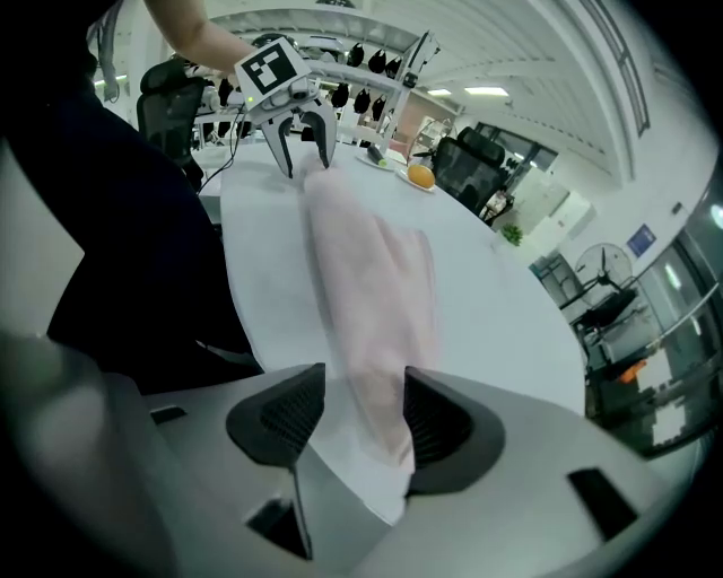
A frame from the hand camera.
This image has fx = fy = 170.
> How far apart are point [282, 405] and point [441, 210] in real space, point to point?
19.6 inches.
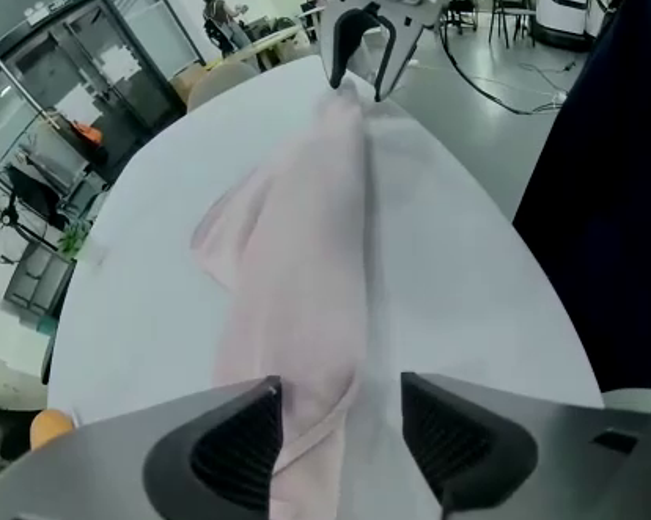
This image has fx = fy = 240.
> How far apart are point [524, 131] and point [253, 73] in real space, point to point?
64.3 inches.
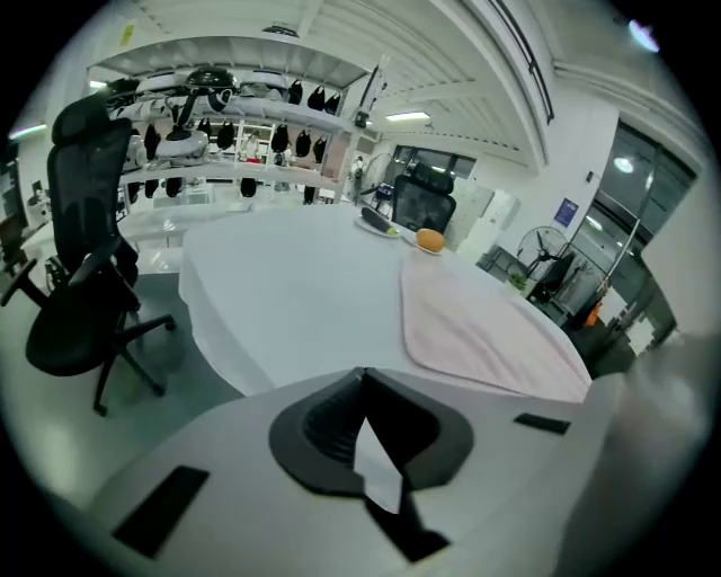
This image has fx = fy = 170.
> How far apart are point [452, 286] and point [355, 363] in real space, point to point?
11.9 inches.
